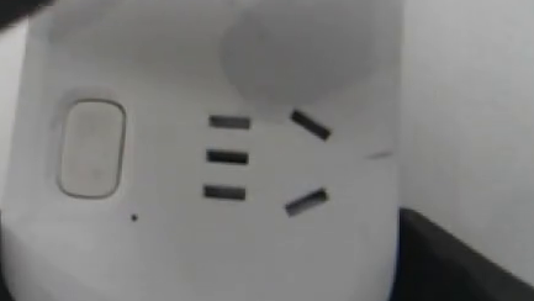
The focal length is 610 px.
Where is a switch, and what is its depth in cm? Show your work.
Position in the image: (93, 141)
Endpoints: (87, 198), (97, 101)
Apparent span = sqrt((97 - 87)^2 + (198 - 101)^2) = 98 px
Real span: about 1.8 cm
Distance = focal length * real span / apparent span = 610 * 1.8 / 98 = 11.2 cm
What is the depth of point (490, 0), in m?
0.14
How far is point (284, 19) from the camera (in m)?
0.11
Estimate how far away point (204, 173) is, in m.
0.10
